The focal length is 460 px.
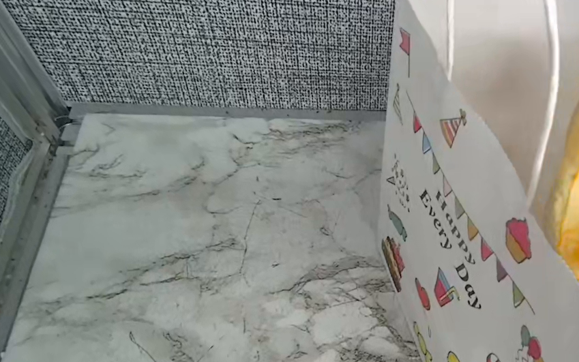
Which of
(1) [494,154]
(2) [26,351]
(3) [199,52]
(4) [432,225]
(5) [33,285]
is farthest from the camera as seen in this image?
(3) [199,52]

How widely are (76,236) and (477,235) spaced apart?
0.407m

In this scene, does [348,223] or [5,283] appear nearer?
[348,223]

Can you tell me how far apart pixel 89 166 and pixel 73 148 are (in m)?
0.030

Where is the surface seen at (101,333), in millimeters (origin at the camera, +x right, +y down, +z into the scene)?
(-148, 124, 458)

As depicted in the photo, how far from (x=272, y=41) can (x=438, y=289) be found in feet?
1.175

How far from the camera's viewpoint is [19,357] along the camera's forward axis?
0.455 m

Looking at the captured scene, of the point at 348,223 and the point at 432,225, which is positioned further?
the point at 348,223

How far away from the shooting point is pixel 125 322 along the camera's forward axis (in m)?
0.460

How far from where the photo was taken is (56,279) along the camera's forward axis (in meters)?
0.493

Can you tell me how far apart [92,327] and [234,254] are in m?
0.123

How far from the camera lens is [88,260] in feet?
1.644

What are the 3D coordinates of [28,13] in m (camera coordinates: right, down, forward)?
(-0.231, -0.146, 0.574)

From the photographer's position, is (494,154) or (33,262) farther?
(33,262)

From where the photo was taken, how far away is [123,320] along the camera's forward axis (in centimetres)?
46.2

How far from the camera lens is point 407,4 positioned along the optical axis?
256 millimetres

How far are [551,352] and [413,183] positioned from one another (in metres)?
0.146

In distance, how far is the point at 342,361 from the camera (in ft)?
1.343

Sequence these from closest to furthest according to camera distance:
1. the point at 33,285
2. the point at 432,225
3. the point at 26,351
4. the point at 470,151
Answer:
the point at 470,151 → the point at 432,225 → the point at 26,351 → the point at 33,285

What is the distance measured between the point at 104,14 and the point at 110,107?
0.325ft

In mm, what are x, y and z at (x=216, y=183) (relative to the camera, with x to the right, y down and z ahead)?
(-66, 5, 538)

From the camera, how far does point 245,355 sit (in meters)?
0.427

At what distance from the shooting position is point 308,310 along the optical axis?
0.442 m
